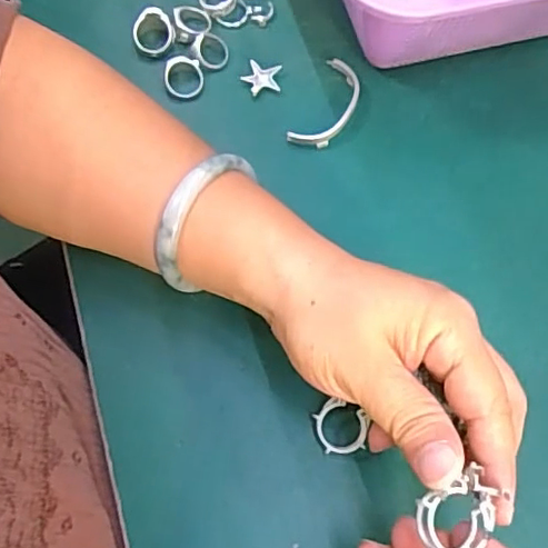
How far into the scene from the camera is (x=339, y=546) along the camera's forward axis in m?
0.284

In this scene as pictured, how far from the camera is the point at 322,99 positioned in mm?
374

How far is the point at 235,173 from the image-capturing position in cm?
28.1

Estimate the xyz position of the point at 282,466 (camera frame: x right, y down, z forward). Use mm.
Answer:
(4, 90, 292)

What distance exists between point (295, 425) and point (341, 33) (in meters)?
0.249

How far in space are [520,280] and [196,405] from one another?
0.618 ft

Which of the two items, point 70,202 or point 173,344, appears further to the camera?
point 173,344

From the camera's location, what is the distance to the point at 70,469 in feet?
0.796

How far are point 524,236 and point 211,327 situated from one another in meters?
0.184

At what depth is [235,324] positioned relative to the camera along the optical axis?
0.320 m

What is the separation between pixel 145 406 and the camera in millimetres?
303

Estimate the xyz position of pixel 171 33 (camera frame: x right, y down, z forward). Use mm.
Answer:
(-63, -149, 382)

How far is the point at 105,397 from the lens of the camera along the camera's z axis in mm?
303

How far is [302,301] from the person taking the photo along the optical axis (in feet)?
0.797

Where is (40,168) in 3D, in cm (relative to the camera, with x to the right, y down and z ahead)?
(-10.6, -4.8, 28.0)

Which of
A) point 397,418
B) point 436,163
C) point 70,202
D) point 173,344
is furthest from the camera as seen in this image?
point 436,163

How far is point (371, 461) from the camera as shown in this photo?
0.984 ft

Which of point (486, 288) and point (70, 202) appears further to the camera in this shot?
point (486, 288)

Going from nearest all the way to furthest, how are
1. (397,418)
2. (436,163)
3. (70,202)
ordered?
(397,418) < (70,202) < (436,163)

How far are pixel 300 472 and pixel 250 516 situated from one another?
0.098 feet

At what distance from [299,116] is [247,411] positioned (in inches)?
6.91

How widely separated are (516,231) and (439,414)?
16.8 cm

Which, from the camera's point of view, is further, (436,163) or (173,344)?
(436,163)
